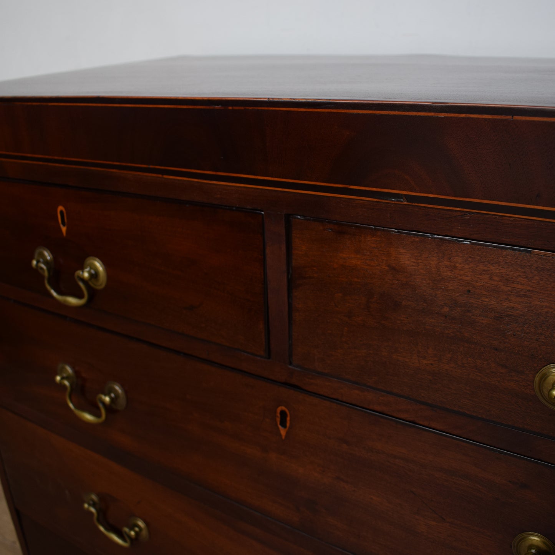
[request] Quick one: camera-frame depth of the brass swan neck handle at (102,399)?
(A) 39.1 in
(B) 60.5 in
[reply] (A) 39.1 in
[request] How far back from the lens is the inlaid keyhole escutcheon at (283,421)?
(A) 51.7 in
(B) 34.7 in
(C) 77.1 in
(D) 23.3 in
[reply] (B) 34.7 in
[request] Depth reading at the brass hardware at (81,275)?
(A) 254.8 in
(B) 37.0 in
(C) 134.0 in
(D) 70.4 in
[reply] (B) 37.0 in
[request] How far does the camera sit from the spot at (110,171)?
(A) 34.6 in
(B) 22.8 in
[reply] (A) 34.6 in
